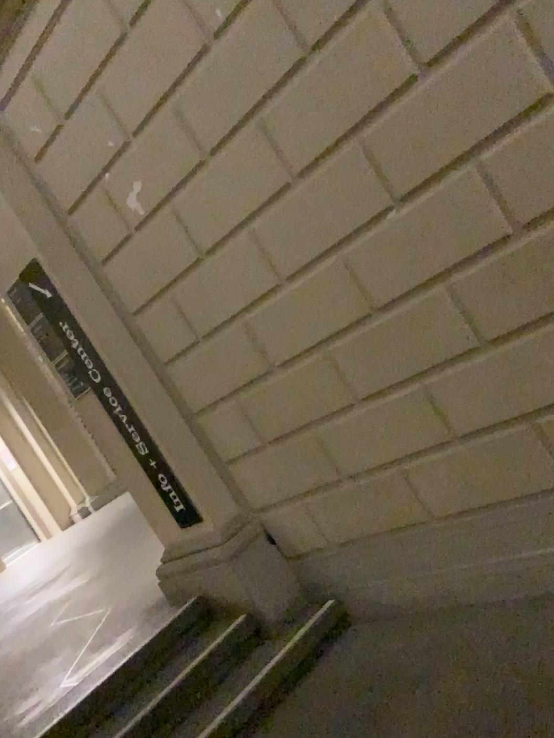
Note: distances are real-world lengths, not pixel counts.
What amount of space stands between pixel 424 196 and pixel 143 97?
127 cm

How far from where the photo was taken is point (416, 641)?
329 cm

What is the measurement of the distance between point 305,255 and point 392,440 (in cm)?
79

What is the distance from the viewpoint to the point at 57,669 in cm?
457

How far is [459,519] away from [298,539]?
94cm

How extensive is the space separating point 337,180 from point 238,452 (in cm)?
150

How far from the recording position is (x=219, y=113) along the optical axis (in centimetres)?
309

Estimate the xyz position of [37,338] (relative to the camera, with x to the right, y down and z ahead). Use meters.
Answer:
(-1.22, -0.16, 4.28)

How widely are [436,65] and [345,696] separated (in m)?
2.28

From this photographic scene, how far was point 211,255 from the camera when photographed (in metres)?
3.45

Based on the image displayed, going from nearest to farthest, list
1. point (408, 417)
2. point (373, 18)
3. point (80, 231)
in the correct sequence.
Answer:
point (373, 18)
point (408, 417)
point (80, 231)

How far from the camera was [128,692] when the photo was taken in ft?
12.4

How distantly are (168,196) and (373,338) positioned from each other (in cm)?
107

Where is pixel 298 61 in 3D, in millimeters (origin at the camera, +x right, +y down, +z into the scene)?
(69, -1012, 2765)

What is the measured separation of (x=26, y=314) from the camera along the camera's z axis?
4.30m

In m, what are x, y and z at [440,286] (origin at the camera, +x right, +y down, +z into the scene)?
(0.55, -0.28, 2.80)

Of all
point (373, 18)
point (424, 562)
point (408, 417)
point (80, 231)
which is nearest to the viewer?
point (373, 18)

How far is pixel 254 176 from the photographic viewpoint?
3108 millimetres

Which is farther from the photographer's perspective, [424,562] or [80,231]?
[80,231]

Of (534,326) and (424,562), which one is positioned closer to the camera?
(534,326)

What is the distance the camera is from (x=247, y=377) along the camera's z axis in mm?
3633

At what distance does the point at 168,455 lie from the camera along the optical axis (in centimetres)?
406
